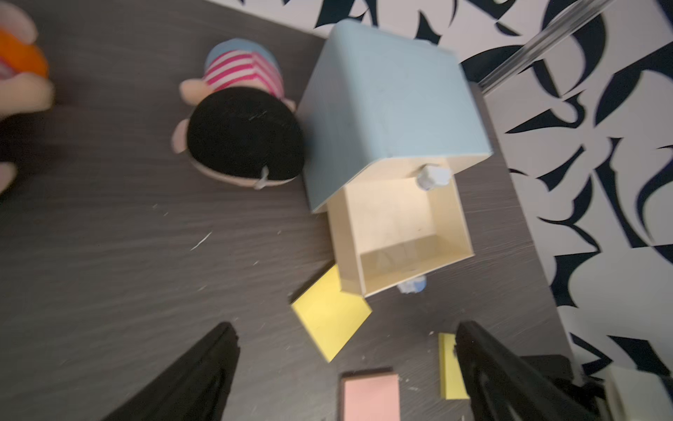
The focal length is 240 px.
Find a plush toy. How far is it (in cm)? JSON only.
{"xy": [242, 139], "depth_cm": 21.4}
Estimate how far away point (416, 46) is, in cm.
25.5
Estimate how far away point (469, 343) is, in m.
0.09
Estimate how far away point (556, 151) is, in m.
0.58
